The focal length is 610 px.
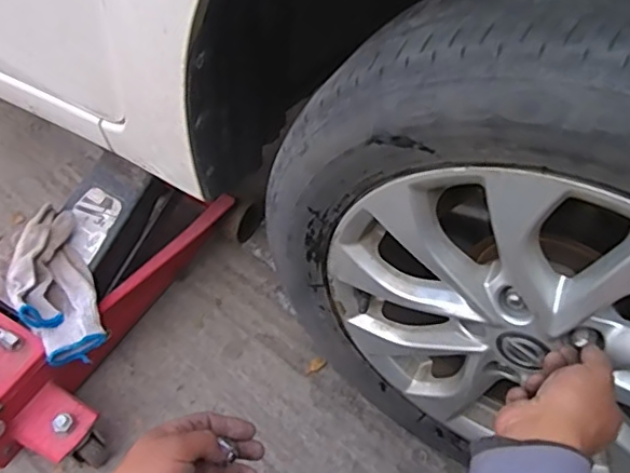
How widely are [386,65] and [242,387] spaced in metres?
0.59

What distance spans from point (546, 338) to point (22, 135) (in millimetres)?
1080

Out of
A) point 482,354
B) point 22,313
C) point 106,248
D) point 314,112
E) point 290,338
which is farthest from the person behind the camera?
point 290,338

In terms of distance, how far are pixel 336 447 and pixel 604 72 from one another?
645 millimetres

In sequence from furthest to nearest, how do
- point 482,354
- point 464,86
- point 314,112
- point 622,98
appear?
point 482,354 → point 314,112 → point 464,86 → point 622,98

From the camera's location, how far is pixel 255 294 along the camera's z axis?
3.353ft

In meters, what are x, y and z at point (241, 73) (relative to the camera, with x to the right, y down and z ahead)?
(-0.080, -0.175, 0.655)

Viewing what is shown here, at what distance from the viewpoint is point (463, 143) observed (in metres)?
0.46

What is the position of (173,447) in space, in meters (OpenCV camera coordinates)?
(-0.115, 0.171, 0.492)

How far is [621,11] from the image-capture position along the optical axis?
0.41 m

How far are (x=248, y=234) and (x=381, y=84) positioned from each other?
0.62 metres

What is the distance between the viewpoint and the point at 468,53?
433mm

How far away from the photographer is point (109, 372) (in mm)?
928

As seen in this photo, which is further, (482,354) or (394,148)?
(482,354)

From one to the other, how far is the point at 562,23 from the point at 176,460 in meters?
0.43

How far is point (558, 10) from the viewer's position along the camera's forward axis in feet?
1.39

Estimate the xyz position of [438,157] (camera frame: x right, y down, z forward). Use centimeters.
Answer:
(9.9, -6.3, 48.9)

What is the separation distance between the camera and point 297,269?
2.264 feet

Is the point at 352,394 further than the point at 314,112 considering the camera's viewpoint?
Yes

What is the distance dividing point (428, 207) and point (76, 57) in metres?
0.40

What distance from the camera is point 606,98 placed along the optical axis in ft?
1.28

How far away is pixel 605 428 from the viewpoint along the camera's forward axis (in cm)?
47.1

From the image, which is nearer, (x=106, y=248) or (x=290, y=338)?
(x=106, y=248)
